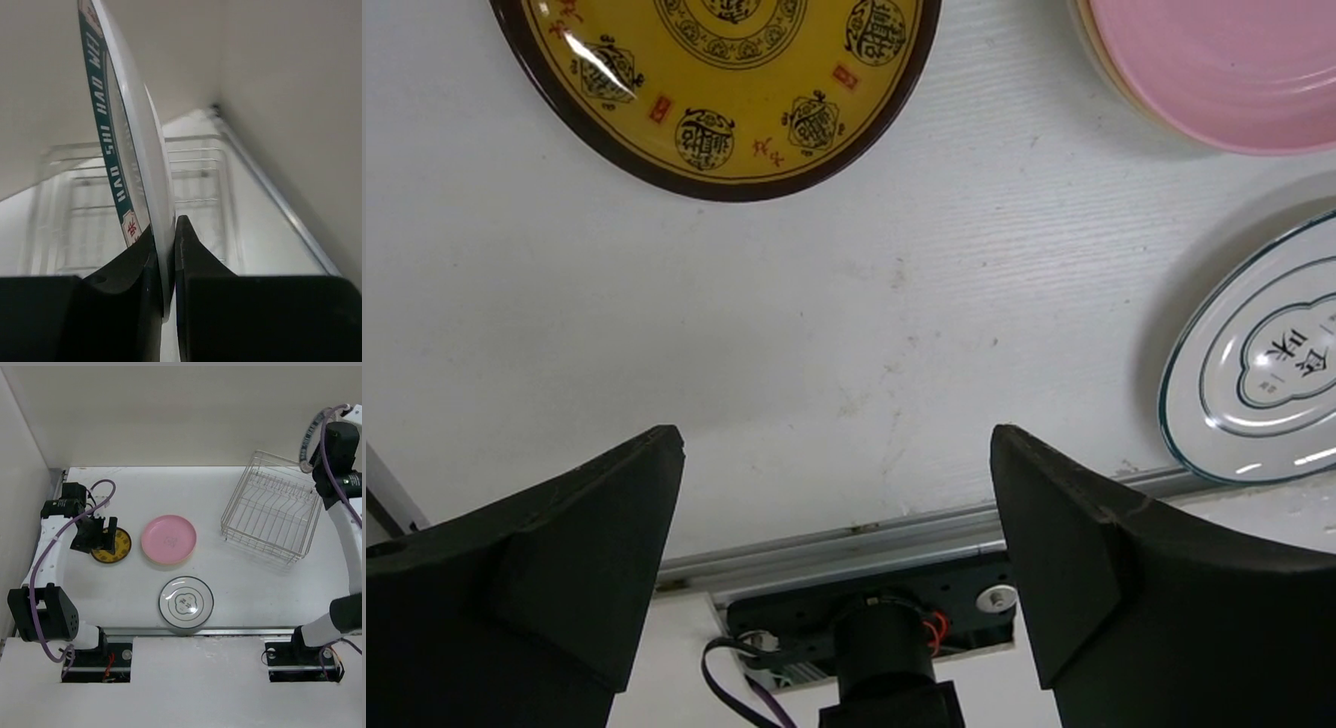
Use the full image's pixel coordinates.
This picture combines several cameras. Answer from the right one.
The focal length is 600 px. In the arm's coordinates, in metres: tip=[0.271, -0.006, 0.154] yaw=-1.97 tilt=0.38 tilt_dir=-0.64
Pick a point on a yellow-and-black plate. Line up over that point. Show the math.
Yellow-and-black plate: pixel (730, 89)
Going straight down, the gripper lands at: (813, 254)
Offset right in the picture ≈ -0.029 m
Offset up in the picture ≈ 0.070 m
Picture right, in the arm's axes = (cos(yaw), sin(yaw)) = (cos(-1.97), sin(-1.97)) = (-0.389, -0.921)
Picture up, in the arm's axes = (-sin(yaw), cos(yaw)) = (0.921, -0.389)
Move = offset right × picture right + offset up × picture up = -0.029 × (-0.389, -0.921) + 0.070 × (0.921, -0.389) = (0.076, -0.001) m
Target = tip + move = (0.271, -0.006) + (0.076, -0.001) = (0.347, -0.007) m
Distance to move = √(0.076² + (-0.001)²) = 0.076 m
Lined up before moving (within 0.02 m)? 0.076 ≥ 0.02, so no
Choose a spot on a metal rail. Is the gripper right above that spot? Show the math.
Metal rail: pixel (865, 539)
Going straight down, the gripper lands at: (813, 254)
Offset right in the picture ≈ 0.025 m
Offset up in the picture ≈ -0.191 m
Picture right, in the arm's axes = (cos(yaw), sin(yaw)) = (cos(-1.97), sin(-1.97)) = (-0.389, -0.921)
Picture up, in the arm's axes = (-sin(yaw), cos(yaw)) = (0.921, -0.389)
Move = offset right × picture right + offset up × picture up = 0.025 × (-0.389, -0.921) + (-0.191) × (0.921, -0.389) = (-0.186, 0.051) m
Target = tip + move = (0.271, -0.006) + (-0.186, 0.051) = (0.085, 0.045) m
Distance to move = √((-0.186)² + 0.051²) = 0.193 m
Lined up (within 0.02 m)? 0.193 ≥ 0.02, so no
